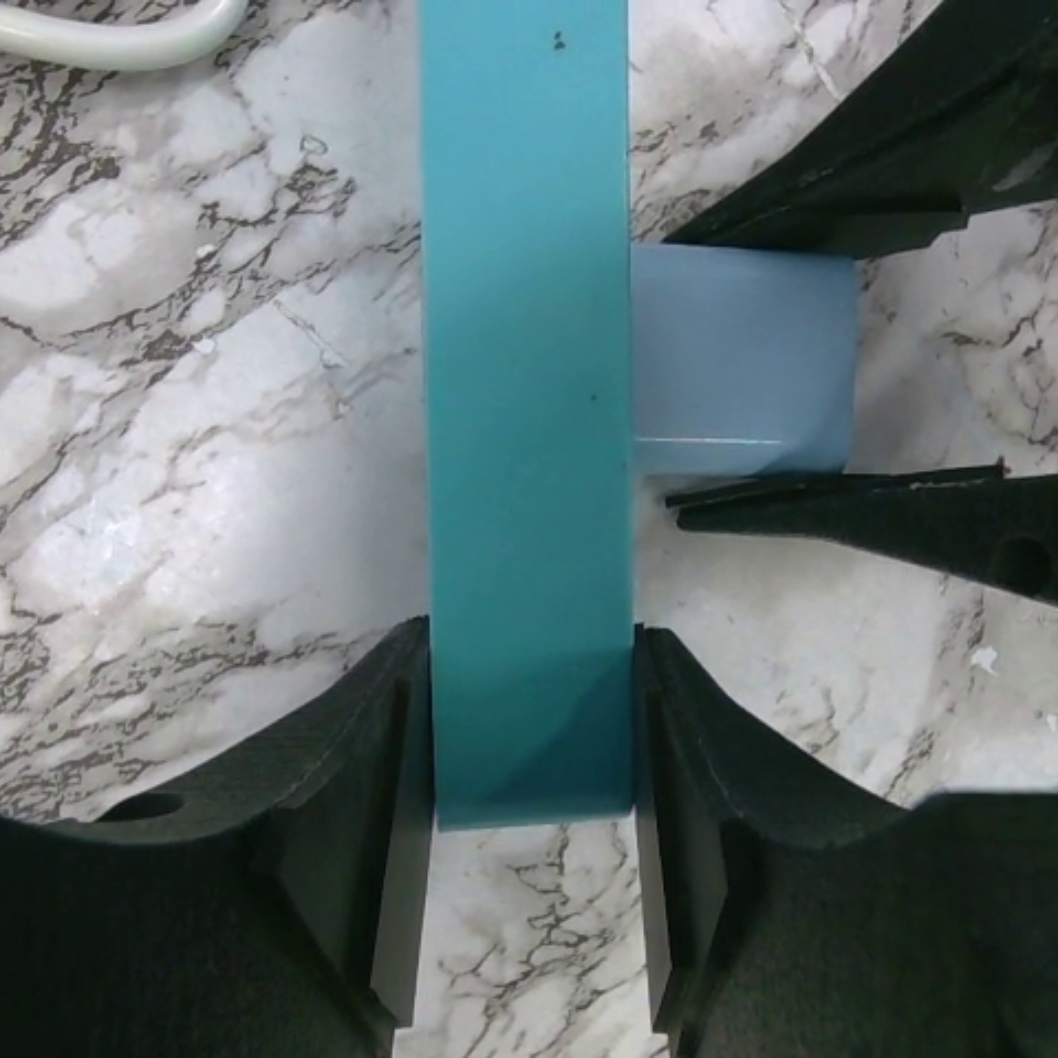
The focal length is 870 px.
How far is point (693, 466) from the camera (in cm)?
15.5
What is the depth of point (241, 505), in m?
0.166
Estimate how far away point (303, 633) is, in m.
0.170
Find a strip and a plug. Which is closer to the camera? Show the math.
Strip: pixel (525, 397), depth ≈ 12.7 cm
Plug: pixel (746, 364), depth ≈ 15.1 cm
Comparison: 12.7 < 15.1
Answer: strip
